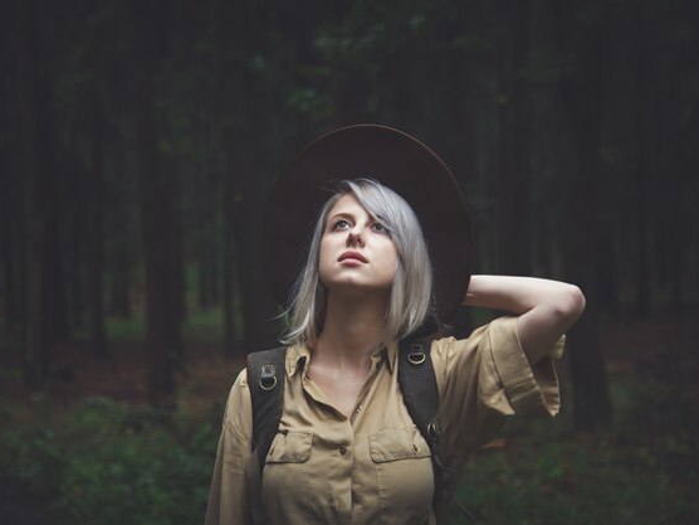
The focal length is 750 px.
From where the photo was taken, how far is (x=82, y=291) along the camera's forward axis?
33.3 metres

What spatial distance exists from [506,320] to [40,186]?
41.6 ft

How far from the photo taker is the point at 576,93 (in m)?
10.0

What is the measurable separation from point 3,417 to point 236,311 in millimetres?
25356

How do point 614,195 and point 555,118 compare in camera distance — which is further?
point 614,195

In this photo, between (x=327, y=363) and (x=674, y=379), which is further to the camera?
(x=674, y=379)

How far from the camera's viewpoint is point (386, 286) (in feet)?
9.09

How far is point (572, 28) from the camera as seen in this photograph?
1033 centimetres

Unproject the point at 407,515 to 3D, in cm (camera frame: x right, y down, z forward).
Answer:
(20, 85, 251)

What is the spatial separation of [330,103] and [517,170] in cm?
543

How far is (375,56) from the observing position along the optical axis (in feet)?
26.6

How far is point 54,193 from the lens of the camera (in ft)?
63.2

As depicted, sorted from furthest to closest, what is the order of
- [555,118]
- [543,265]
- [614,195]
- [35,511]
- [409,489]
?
[543,265] → [614,195] → [555,118] → [35,511] → [409,489]

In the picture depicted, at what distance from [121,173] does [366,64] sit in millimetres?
16780

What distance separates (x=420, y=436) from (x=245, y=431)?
62 centimetres

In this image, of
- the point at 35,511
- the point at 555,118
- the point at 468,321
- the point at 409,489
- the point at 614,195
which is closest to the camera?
the point at 409,489

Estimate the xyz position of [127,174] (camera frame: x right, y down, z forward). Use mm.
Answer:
(-7097, -2816, 24174)

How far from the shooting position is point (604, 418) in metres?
10.1

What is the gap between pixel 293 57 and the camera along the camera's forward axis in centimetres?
1482

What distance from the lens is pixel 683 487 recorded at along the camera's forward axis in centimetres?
766

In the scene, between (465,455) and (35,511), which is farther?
(35,511)

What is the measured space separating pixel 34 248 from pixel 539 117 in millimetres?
11328

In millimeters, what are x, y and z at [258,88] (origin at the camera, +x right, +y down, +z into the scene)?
(-1764, -3362, 14577)
